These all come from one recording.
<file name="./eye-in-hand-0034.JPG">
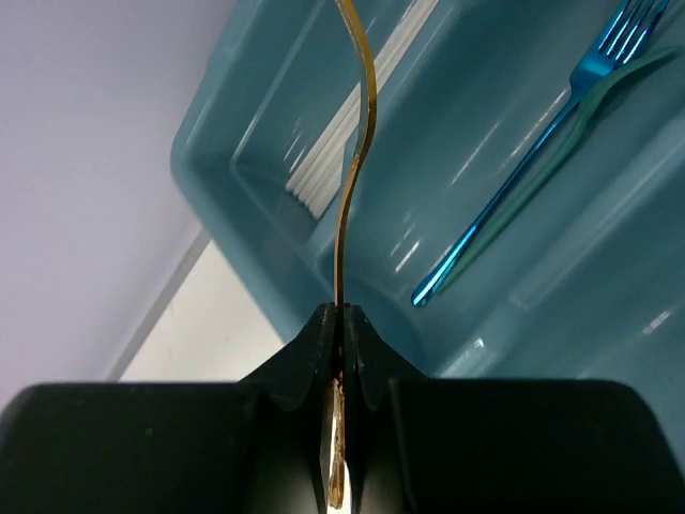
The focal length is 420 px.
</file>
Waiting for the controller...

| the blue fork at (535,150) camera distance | 24.1 cm |
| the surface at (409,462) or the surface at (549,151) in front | the surface at (409,462) |
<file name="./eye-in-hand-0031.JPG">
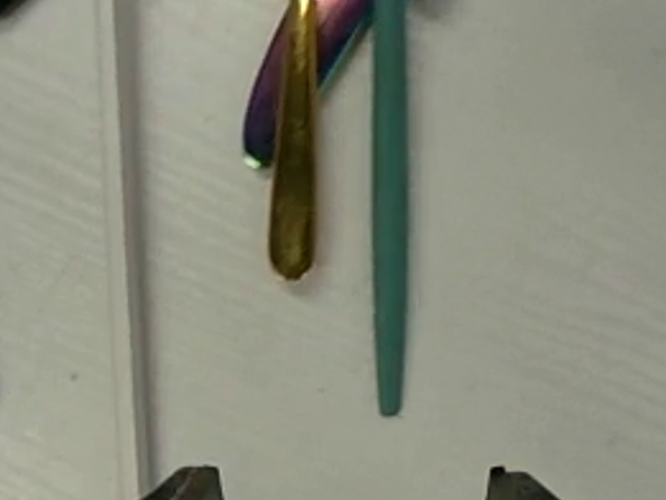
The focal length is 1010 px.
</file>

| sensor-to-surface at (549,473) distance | 23.3 cm |
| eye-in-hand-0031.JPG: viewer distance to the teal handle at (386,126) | 22.7 cm |
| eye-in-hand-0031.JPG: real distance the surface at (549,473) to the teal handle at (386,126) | 8.9 cm |
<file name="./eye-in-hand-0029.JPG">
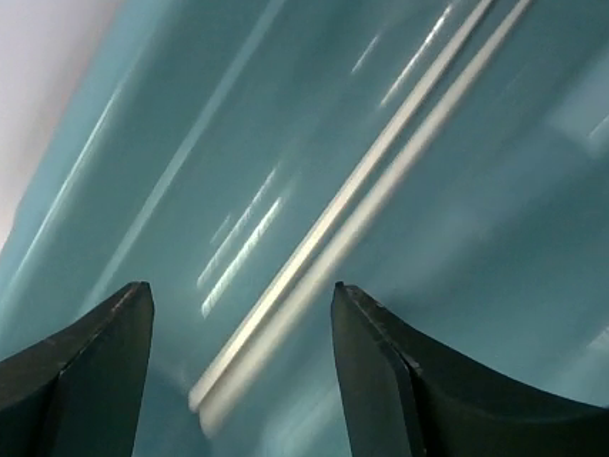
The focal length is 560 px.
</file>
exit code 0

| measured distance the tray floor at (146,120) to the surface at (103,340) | 12.6 cm |
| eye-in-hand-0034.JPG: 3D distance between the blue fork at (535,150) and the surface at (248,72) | 19.7 cm |
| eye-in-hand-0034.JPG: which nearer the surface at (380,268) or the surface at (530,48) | the surface at (530,48) |
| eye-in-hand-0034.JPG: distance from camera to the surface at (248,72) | 29.6 cm |
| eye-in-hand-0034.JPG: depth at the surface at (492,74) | 23.9 cm |
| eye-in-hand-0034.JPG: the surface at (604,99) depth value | 22.2 cm |
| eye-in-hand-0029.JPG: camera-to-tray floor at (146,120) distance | 20.7 cm |
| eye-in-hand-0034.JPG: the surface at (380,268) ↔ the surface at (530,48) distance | 15.8 cm |
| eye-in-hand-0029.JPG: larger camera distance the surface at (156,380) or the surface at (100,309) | the surface at (156,380) |
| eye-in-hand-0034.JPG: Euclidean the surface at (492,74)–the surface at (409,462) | 25.4 cm |
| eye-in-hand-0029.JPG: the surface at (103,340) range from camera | 9.9 cm |
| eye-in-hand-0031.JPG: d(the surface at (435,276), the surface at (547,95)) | 4.8 cm |
